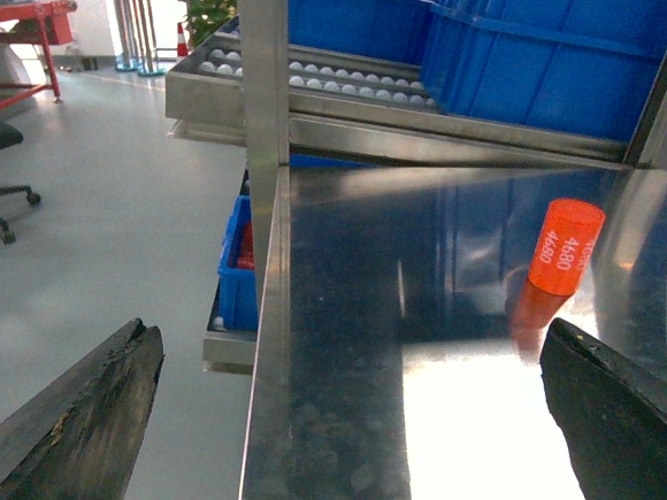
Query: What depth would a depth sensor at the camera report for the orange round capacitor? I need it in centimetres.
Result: I'd say 41.1 cm.
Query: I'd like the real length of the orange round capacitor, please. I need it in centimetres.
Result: I make the orange round capacitor about 9.2 cm.
